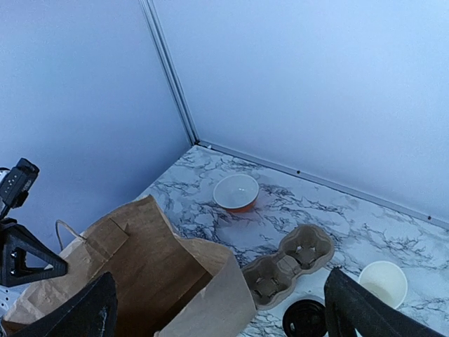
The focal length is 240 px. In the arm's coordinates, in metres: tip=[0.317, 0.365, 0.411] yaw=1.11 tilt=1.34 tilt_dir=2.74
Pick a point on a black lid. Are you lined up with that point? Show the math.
Black lid: pixel (304, 319)
Spot straight below the gripper: below the picture
Gap right in the picture ~ 0.072 m
Gap up in the picture ~ 0.067 m
Picture right, in the arm's axes = (cos(yaw), sin(yaw)) = (cos(1.11), sin(1.11)) = (0.445, 0.896)
Picture up, in the arm's axes = (-sin(yaw), cos(yaw)) = (-0.896, 0.445)
Move = gap right * picture right + gap up * picture up = 0.072 * (0.445, 0.896) + 0.067 * (-0.896, 0.445) = (-0.028, 0.094) m
New position = tip + move = (0.317, 0.365) + (-0.028, 0.094) = (0.289, 0.459) m
Length of the move = sqrt((-0.028)**2 + 0.094**2) = 0.098 m
Lined up (within 0.02 m)? 0.098 >= 0.02, so no
